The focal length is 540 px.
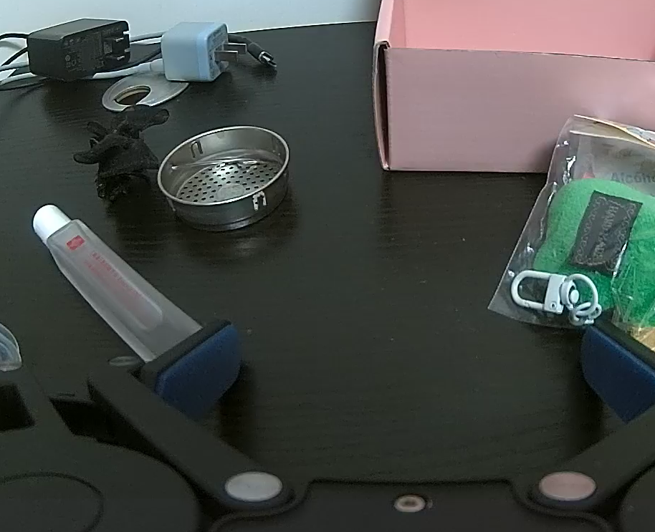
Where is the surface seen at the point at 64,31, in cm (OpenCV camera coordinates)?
(-18.9, -15.3, 31.3)

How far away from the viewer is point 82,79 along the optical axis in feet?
1.10

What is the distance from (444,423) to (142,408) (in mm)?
89

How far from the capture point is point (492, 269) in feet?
0.59

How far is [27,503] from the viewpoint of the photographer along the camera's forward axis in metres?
0.06

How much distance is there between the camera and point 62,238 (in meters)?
0.19

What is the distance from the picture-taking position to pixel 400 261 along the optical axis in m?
0.19

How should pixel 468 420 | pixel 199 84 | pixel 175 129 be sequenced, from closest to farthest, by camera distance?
pixel 468 420, pixel 175 129, pixel 199 84

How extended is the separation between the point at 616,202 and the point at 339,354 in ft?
0.32

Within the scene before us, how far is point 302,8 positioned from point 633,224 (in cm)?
32.5

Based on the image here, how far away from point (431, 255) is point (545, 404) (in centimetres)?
6.9

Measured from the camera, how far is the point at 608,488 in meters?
0.06

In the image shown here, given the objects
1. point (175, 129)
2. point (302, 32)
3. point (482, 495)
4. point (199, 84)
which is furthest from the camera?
point (302, 32)

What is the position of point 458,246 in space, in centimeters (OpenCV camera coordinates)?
(4.7, -0.7, 18.9)

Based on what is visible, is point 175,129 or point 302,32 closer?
point 175,129

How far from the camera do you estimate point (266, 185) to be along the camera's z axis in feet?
0.66

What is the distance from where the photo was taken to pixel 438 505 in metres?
0.06

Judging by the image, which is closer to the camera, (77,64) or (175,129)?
(175,129)

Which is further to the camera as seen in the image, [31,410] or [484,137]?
[484,137]

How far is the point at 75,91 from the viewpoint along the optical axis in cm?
32.9

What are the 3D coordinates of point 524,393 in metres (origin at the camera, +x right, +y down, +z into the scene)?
(0.055, 0.038, 0.143)

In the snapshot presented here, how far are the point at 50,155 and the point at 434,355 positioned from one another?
23.6 centimetres

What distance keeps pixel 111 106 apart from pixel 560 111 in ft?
0.82
